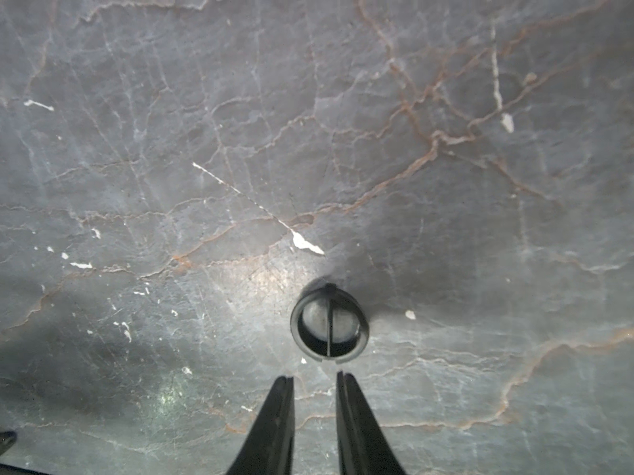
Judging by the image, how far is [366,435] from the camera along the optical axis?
6.7 cm

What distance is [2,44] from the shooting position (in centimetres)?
11.4

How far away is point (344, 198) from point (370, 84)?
3.9cm

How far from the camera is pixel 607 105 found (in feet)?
0.283

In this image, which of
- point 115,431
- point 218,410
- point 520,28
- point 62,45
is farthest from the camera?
point 115,431

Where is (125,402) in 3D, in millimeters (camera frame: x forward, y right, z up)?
(170, -124, -99)

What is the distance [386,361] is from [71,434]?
0.232 meters

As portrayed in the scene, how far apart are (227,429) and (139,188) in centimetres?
13.8

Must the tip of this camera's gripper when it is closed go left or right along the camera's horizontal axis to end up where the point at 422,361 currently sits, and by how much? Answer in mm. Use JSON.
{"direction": "right", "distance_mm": 45}

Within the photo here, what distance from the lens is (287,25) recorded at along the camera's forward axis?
0.094 metres

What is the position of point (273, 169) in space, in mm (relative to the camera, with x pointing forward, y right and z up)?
(110, -18, 27)

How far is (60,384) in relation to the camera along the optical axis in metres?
0.176

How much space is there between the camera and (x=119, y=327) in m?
0.151

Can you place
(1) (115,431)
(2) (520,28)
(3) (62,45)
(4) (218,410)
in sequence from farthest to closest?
1. (1) (115,431)
2. (4) (218,410)
3. (3) (62,45)
4. (2) (520,28)

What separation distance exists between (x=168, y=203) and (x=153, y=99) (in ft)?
0.134

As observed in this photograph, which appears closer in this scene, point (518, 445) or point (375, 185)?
point (375, 185)

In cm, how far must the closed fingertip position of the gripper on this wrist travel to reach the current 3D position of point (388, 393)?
5.4

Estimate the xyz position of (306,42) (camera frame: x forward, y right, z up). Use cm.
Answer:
(9.5, -0.4, 6.5)

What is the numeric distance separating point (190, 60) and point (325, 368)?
141mm

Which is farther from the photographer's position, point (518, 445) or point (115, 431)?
point (115, 431)

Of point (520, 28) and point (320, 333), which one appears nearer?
point (520, 28)

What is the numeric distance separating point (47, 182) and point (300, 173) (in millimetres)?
129

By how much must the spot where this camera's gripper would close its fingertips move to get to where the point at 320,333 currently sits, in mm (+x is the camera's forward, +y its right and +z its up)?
(34, -2, 8)

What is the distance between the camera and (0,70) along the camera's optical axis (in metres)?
0.117

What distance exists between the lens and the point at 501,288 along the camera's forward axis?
4.29 inches

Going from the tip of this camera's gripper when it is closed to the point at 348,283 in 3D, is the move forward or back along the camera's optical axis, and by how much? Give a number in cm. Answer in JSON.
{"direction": "forward", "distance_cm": 2.5}

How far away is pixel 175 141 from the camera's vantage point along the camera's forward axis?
0.114 m
